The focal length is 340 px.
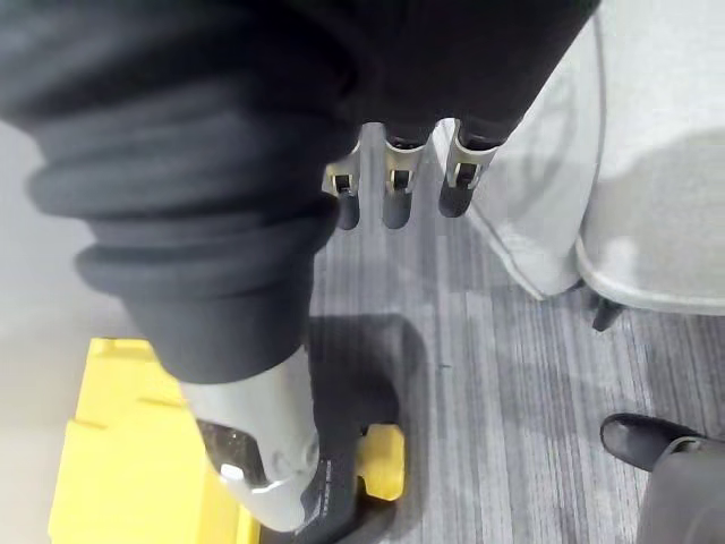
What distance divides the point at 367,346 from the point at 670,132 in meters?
0.595

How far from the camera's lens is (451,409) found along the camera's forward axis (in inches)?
24.23

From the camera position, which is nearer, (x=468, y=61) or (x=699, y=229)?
(x=468, y=61)

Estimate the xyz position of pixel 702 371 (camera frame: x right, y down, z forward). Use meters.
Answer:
(0.478, 0.123, 0.463)

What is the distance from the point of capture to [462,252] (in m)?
0.669

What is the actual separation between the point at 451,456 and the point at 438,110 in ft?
2.110

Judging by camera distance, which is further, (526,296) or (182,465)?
(526,296)

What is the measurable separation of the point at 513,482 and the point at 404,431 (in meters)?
0.192

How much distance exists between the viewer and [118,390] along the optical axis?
413mm

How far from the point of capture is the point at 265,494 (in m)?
0.066

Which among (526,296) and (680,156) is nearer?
(680,156)

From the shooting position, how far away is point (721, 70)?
0.632 feet

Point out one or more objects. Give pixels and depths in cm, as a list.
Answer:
- large trash can (114, 453): 38.1 cm
- pale sofa (650, 169): 21.3 cm

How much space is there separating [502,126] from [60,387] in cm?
57.3

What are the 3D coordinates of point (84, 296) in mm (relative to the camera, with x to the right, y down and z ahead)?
(-373, 21, 478)

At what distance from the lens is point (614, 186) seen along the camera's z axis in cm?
22.4

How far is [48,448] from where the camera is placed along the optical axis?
421 mm

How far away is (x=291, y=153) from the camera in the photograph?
0.155 feet
